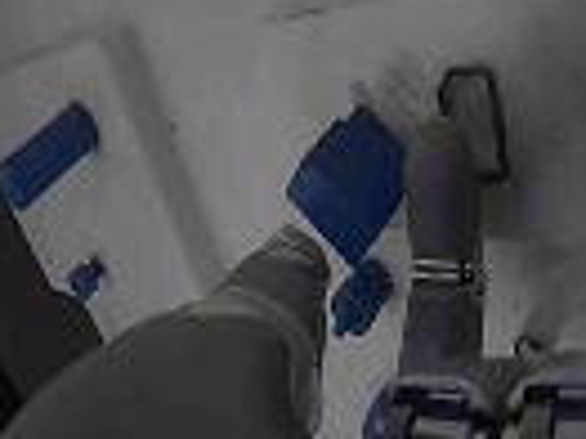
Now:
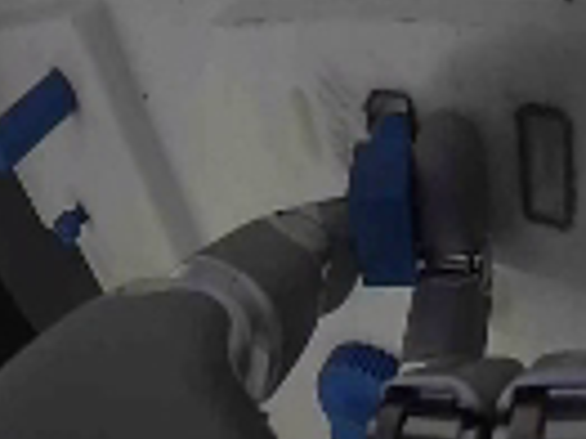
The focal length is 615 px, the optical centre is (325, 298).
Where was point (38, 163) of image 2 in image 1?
[49, 212]
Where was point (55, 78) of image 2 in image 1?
[75, 111]
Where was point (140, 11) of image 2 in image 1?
[173, 28]
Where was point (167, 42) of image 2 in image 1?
[203, 59]
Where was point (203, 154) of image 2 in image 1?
[239, 183]
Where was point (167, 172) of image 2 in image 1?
[197, 210]
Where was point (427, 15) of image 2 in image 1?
out of view
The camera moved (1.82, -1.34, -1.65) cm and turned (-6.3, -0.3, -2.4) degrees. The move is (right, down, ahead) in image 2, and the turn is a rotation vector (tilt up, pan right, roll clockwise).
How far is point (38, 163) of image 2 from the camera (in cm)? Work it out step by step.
In image 1: (49, 212)
Lens distortion: too large to triangulate
Depth ≈ 30.2 cm
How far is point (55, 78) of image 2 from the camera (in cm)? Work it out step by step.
In image 1: (75, 111)
Lens distortion: too large to triangulate
Depth ≈ 22.2 cm
